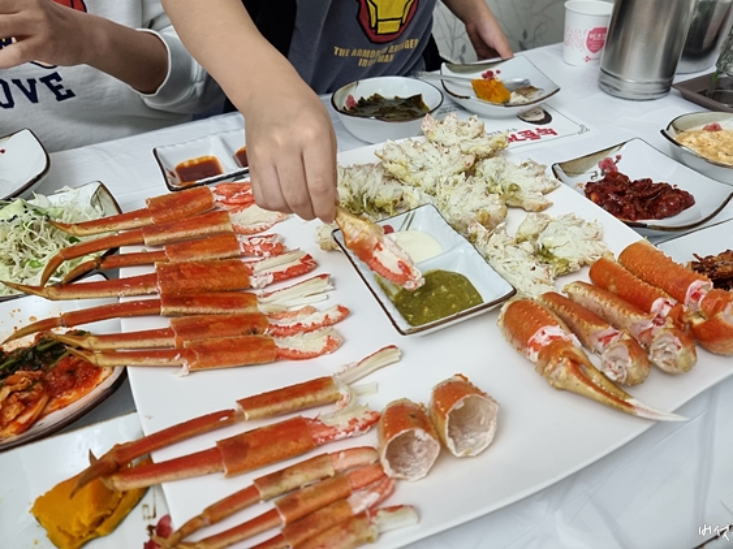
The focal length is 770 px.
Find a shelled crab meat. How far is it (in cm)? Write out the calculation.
Pixel: (250, 410)
Edges: (78, 480), (399, 358)
Size in the image = sqrt((399 - 78)**2 + (480 - 358)**2) = 343 px
Physical size ~ 18.7 cm
Depth = focal length * physical size / size in the image = 770 * 18.7 / 343 = 42.0 cm
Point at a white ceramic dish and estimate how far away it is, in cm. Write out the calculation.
Pixel: (444, 260)
Edges: (333, 236), (513, 294)
Size in the image = sqrt((513 - 333)**2 + (294 - 236)**2) = 189 px
Physical size ~ 12.7 cm
Depth = focal length * physical size / size in the image = 770 * 12.7 / 189 = 51.7 cm
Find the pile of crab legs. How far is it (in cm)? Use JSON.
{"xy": [634, 327], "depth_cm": 46.6}
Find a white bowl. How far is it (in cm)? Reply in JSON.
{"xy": [729, 171], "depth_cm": 61.0}
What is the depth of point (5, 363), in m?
0.453
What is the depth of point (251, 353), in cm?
44.8
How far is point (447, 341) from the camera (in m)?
0.472
